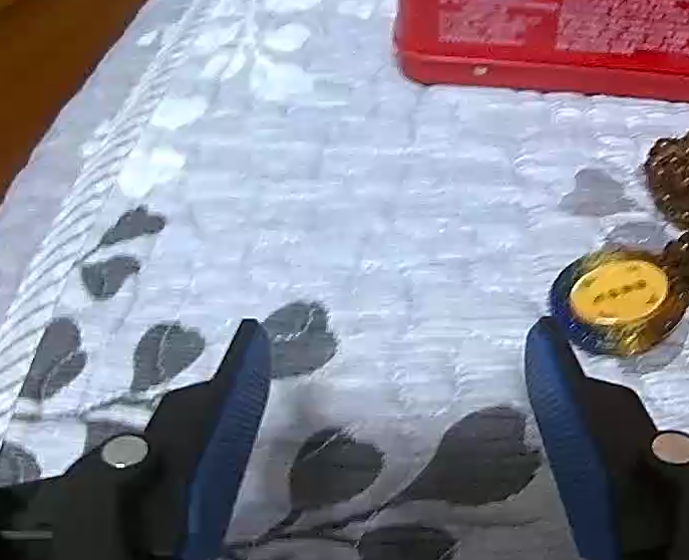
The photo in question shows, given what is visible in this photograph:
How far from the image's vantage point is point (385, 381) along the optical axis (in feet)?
0.513

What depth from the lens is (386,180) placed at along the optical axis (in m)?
0.200

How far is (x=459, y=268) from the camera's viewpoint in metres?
0.176

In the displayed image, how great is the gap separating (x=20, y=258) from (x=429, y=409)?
0.467 feet

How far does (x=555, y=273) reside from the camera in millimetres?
171

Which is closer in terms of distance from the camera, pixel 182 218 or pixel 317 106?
pixel 182 218

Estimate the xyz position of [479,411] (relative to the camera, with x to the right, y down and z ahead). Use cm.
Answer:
(3.3, 3.3, 14.8)

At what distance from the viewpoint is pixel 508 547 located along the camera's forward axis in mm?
127

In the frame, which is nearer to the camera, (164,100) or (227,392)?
(227,392)

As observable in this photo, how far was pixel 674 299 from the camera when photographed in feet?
0.498

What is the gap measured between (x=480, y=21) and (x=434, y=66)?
0.088 feet

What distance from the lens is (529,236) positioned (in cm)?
18.0

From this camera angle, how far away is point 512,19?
19.9 cm

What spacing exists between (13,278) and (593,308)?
17.8 cm

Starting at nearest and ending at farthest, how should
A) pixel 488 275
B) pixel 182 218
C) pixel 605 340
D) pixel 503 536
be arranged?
pixel 503 536 < pixel 605 340 < pixel 488 275 < pixel 182 218

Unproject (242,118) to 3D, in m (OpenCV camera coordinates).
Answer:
(-0.039, -0.060, 0.225)

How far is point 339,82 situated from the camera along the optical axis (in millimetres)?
236

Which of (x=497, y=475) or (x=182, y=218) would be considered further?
(x=182, y=218)

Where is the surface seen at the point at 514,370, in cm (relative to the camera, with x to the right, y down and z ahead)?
(4.3, 2.4, 15.4)

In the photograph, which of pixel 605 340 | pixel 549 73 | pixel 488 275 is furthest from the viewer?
pixel 549 73

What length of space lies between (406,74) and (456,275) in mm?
98

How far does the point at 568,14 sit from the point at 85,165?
0.612 feet

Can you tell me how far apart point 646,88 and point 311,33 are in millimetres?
147
